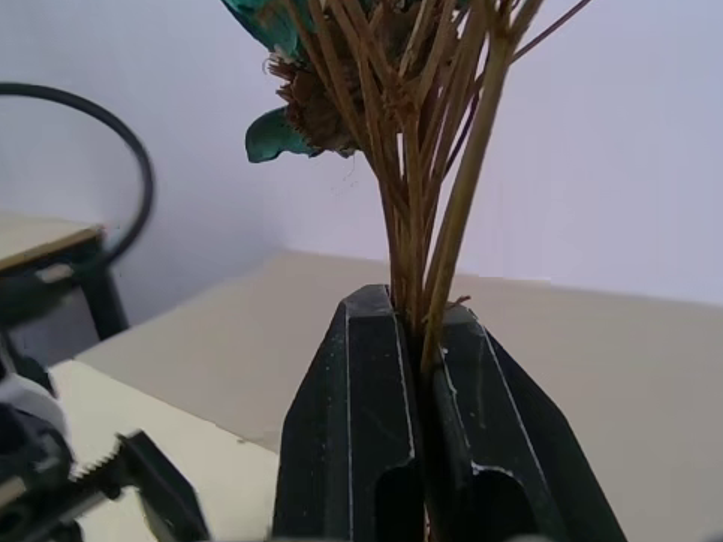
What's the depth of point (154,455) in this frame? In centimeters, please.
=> 21.3
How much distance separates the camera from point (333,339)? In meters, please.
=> 0.074
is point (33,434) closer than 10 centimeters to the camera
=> nope
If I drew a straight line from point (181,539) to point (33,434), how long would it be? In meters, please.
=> 0.059
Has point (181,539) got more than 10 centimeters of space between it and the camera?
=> yep
